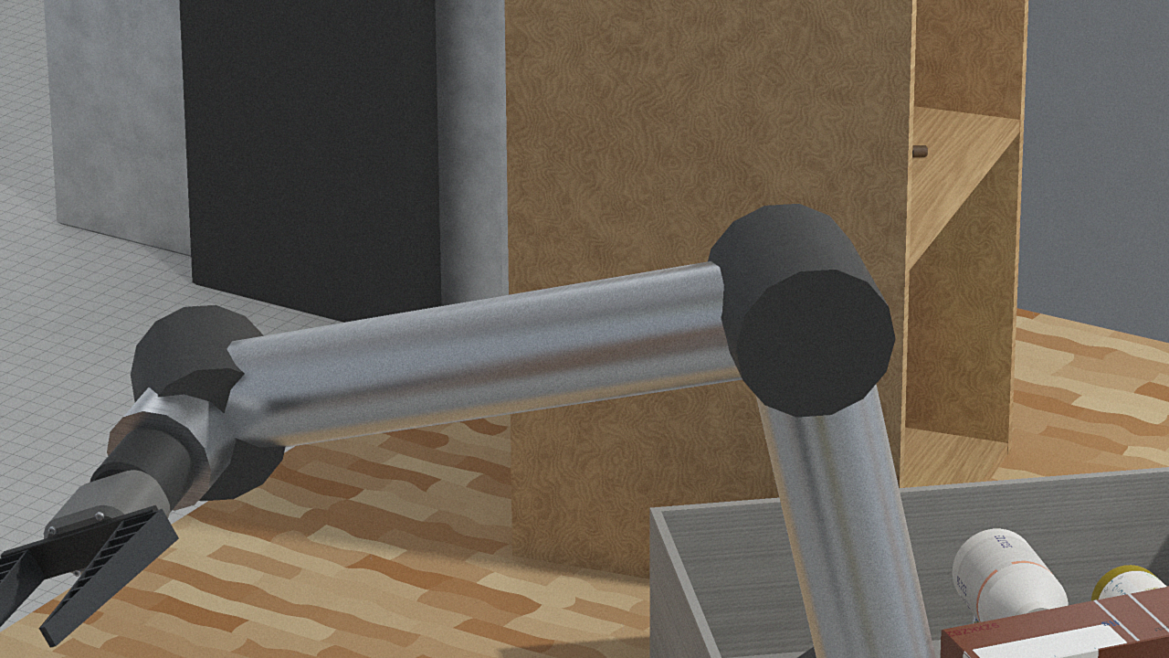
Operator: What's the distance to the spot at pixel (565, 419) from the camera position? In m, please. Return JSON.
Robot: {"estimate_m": 3.06}
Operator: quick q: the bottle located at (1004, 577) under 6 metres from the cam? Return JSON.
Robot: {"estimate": true}
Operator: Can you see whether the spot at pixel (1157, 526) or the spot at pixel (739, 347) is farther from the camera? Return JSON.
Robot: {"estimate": "spot at pixel (1157, 526)"}
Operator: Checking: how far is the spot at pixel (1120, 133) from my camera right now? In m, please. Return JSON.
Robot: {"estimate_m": 4.91}
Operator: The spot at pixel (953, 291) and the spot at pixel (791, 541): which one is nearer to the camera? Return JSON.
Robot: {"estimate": "spot at pixel (791, 541)"}
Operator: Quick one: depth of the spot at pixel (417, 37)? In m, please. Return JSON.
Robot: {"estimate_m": 5.56}
